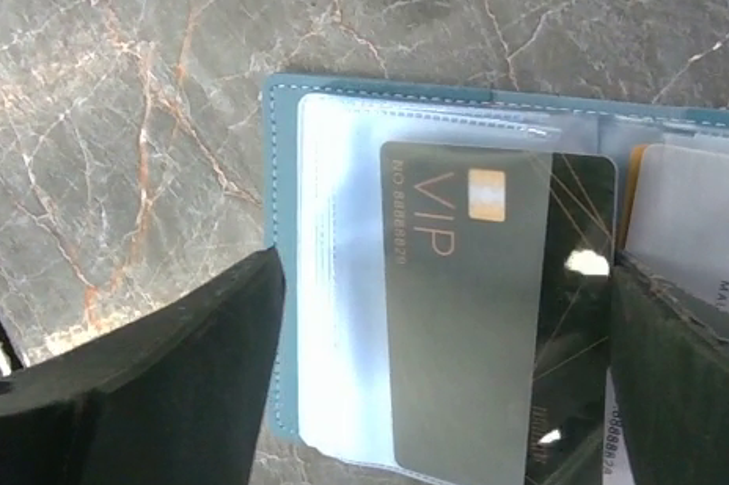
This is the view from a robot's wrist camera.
After the wrist spins the camera 180 degrees about its viewing axis, where does the grey-olive VIP card @ column 497, row 212 appear, left or right?
[1] right
[2] left
Answer: [2]
Suppose a sheet of paper hides the photo's right half. Would most of the grey-olive VIP card @ column 497, row 212 be hidden?
[1] yes
[2] no
Answer: [1]
